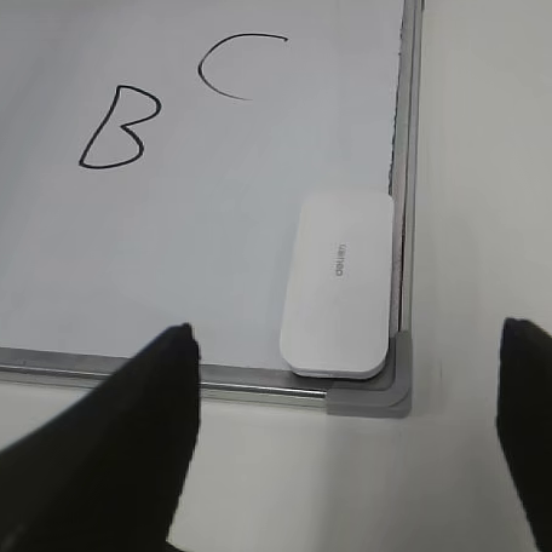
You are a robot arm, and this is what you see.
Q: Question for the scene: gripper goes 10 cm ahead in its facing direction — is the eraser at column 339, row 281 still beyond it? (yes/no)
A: yes
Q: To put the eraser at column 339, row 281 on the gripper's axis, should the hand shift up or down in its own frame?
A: down
